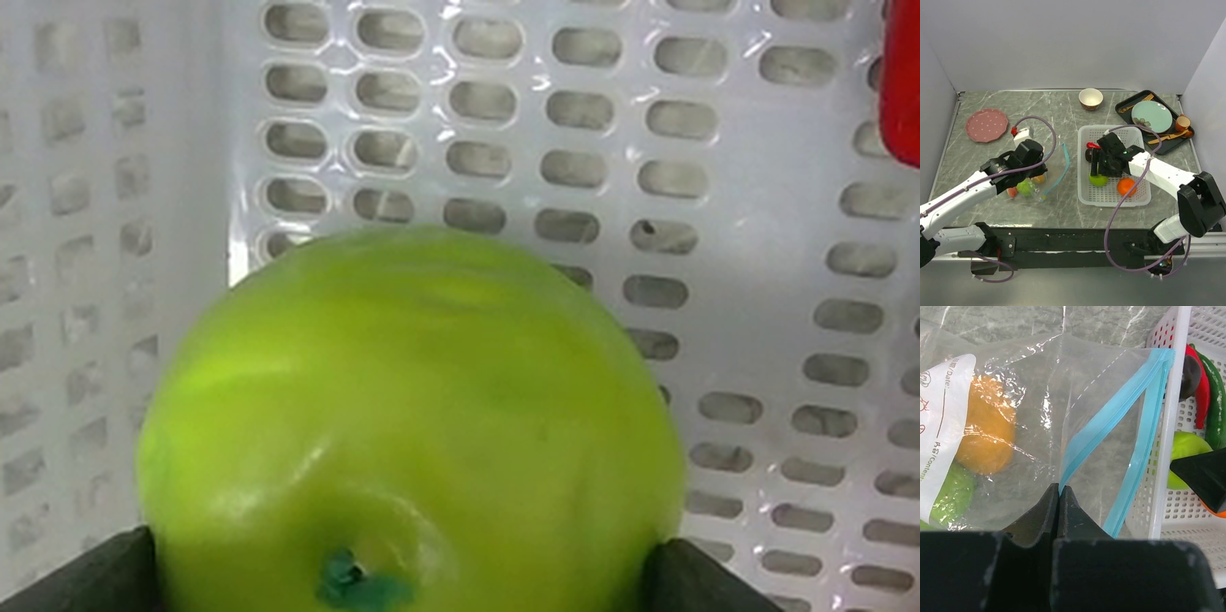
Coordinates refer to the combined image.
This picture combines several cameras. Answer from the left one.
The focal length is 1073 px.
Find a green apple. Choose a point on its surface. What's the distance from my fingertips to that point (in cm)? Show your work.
Where the fingertips would meet: pixel (399, 562), depth ~ 14.9 cm
Green apple: pixel (404, 496), depth ~ 12.4 cm
Ahead = object depth - fingertip depth = 12.4 - 14.9 = -2.5 cm
Right of the fingertips ~ 0.1 cm
Down from the fingertips ~ -1.1 cm
Distance = sqrt(ahead**2 + right**2 + down**2) = sqrt((-2.5)**2 + 0.1**2 + (-1.1)**2) = 2.7 cm
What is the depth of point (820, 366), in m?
0.177
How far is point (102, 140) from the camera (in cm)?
16.3
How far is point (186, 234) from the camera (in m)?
0.184
